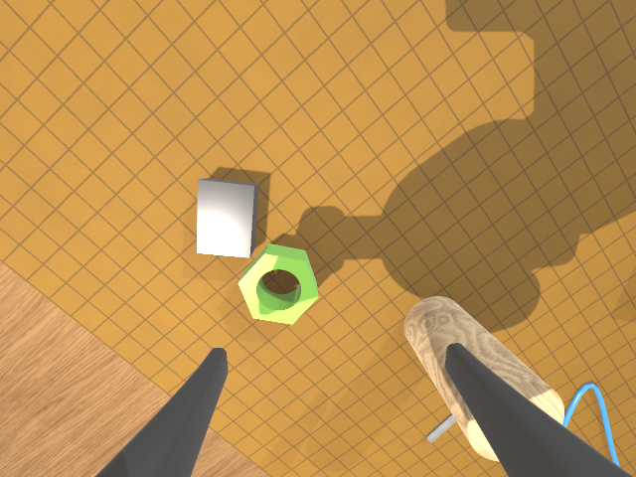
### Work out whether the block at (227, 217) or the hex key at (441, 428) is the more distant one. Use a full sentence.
When the block at (227, 217) and the hex key at (441, 428) are compared by camera distance, the farther is the hex key.

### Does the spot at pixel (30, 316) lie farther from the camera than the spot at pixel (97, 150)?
yes

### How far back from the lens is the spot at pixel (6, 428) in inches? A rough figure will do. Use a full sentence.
From where the picture was taken, the spot at pixel (6, 428) is about 46 inches away.

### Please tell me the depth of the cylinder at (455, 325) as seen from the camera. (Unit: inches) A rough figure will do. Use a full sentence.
The camera's distance to the cylinder at (455, 325) comes out to 6 inches.

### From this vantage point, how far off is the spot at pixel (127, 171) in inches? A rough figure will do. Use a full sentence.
As far as I can tell, the spot at pixel (127, 171) is 6 inches from the camera.

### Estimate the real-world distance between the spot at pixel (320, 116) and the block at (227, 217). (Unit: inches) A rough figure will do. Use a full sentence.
The block at (227, 217) lies at a distance from the spot at pixel (320, 116) of about 3 inches.

